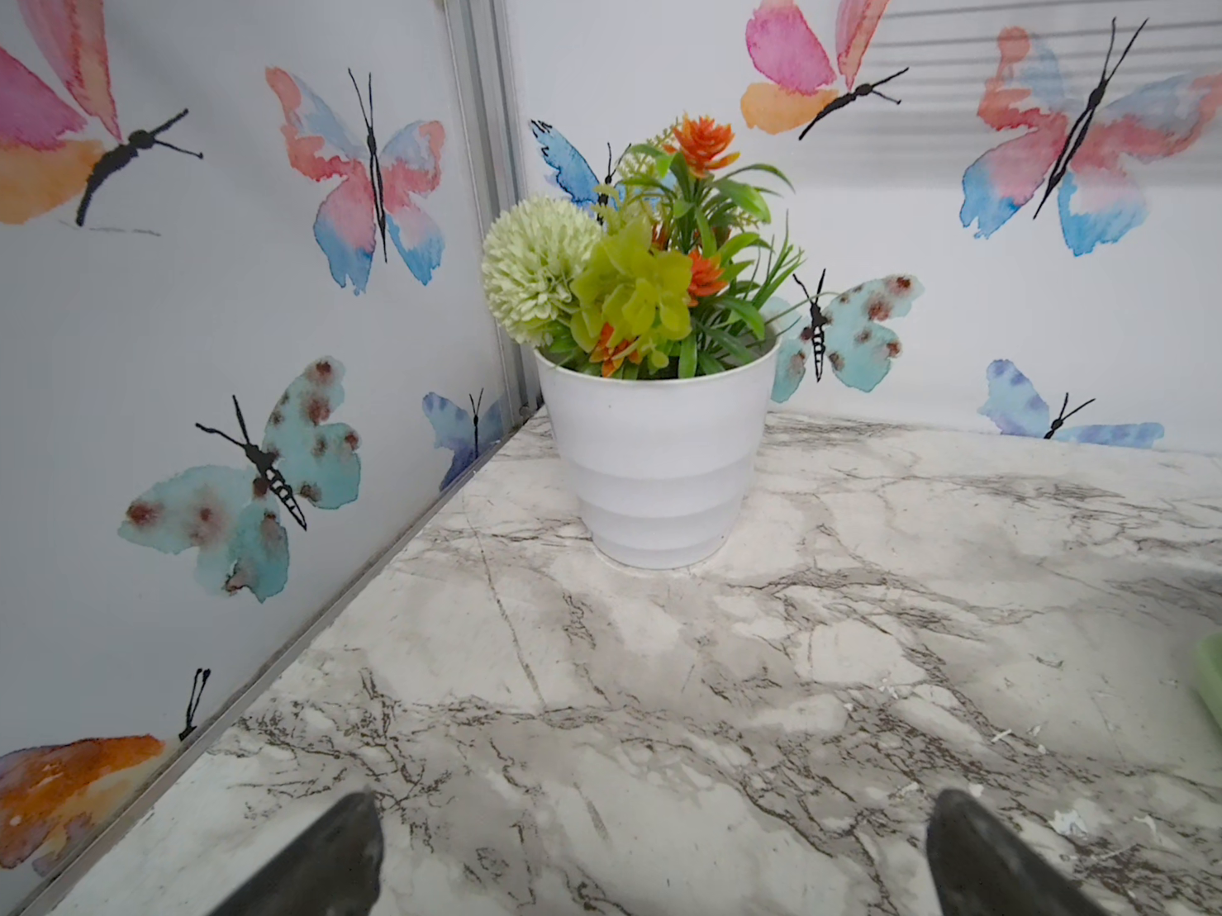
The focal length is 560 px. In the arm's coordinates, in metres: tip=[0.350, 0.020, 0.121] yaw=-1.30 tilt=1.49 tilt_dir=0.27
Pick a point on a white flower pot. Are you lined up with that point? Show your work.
White flower pot: pixel (654, 441)
Spot straight below the gripper: below the picture
Gap right in the picture ≈ 0.005 m
Gap up in the picture ≈ 0.173 m
Picture right, in the arm's axes = (cos(yaw), sin(yaw)) = (cos(-1.30), sin(-1.30)) = (0.267, -0.964)
Picture up, in the arm's axes = (-sin(yaw), cos(yaw)) = (0.964, 0.267)
Move = gap right × picture right + gap up × picture up = 0.005 × (0.267, -0.964) + 0.173 × (0.964, 0.267) = (0.168, 0.041) m
New position = tip + move = (0.350, 0.020) + (0.168, 0.041) = (0.518, 0.061) m
Length of the move = √(0.168² + 0.041²) = 0.173 m
Lined up (within 0.02 m)? 0.173 ≥ 0.02, so no
